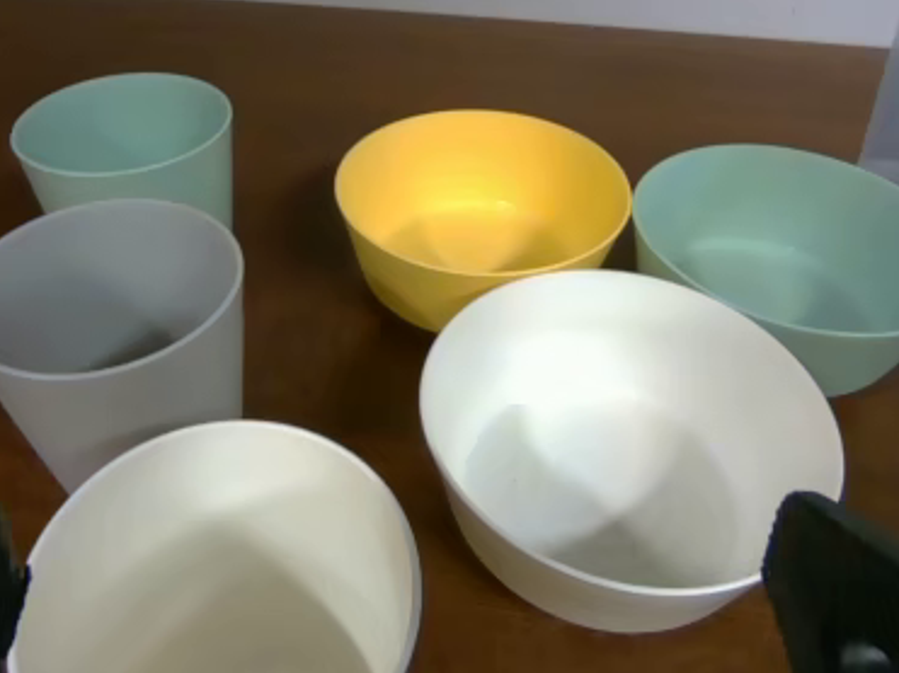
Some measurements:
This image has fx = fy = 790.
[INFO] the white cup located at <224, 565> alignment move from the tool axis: 44 mm to the left / 80 mm down
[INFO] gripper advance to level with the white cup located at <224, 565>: 70 mm
